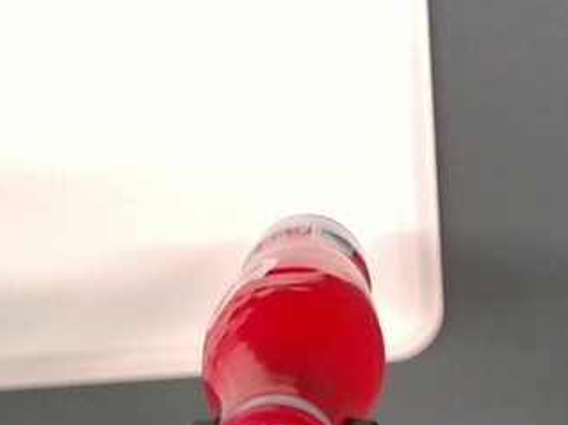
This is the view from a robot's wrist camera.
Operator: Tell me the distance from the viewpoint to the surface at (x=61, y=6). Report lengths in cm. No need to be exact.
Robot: 42cm
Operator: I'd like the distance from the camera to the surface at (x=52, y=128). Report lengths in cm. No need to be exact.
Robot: 43cm
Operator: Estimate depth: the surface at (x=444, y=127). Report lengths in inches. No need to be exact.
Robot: 17in
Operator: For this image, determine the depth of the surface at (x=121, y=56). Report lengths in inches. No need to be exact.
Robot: 17in
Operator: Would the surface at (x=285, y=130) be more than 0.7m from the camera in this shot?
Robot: no
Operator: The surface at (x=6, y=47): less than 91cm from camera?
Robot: yes
